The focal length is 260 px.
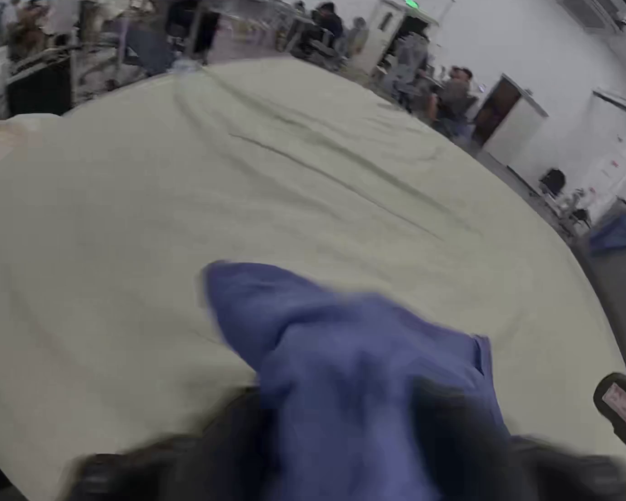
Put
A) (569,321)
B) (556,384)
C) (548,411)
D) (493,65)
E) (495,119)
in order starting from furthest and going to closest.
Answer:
(495,119), (493,65), (569,321), (556,384), (548,411)

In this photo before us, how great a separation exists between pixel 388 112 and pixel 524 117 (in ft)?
23.63

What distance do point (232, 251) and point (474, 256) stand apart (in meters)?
0.38

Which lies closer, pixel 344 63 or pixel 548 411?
pixel 548 411

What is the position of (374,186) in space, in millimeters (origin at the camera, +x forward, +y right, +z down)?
(394, 95, -103)

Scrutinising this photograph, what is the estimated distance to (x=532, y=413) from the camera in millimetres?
203

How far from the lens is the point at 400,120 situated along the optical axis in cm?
81.6

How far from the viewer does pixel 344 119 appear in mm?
571

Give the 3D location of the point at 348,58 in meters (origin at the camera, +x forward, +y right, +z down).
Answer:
(4.319, 0.580, -3.901)

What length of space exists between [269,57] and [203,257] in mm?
4272

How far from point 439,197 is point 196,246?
0.45 meters

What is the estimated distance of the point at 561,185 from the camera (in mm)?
4406

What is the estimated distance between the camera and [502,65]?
415.0cm

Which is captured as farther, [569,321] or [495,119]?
[495,119]

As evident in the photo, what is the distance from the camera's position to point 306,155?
1.247 feet

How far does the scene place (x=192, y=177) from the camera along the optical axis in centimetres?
26.9

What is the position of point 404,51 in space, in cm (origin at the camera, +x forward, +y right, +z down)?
(269.3, 112.2, -273.5)

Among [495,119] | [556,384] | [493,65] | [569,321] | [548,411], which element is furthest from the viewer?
[495,119]

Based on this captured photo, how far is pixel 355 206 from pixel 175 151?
24.7 cm

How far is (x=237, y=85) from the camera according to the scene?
502 mm

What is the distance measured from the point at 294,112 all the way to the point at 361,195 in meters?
0.27

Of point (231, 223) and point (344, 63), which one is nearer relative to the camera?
point (231, 223)

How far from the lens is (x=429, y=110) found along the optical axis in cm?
342.4
